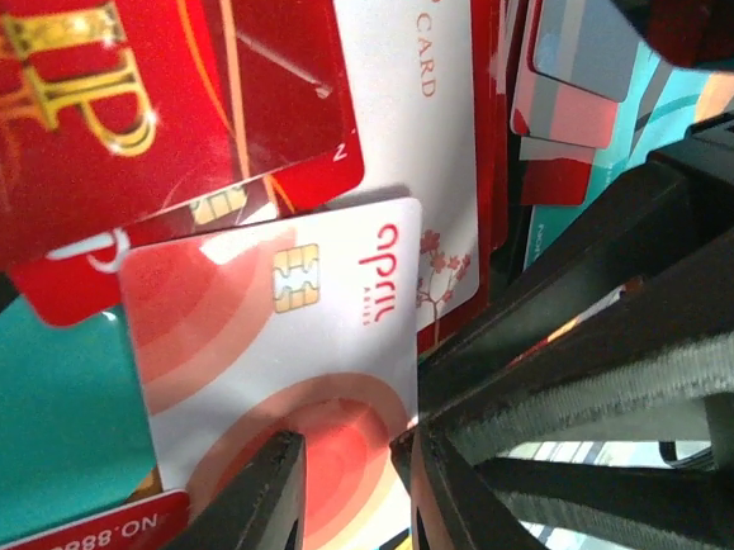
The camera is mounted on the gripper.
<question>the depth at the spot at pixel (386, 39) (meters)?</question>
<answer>approx. 0.081 m</answer>
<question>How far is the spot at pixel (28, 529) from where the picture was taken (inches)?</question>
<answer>approx. 2.7 in</answer>
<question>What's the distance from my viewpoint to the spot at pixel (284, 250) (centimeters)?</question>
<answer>approx. 8.0 cm</answer>
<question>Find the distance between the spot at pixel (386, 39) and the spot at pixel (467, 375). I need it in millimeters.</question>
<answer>approx. 73 mm</answer>
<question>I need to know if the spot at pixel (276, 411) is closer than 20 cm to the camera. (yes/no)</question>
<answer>yes</answer>
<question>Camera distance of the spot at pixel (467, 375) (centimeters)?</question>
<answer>approx. 11.4 cm</answer>
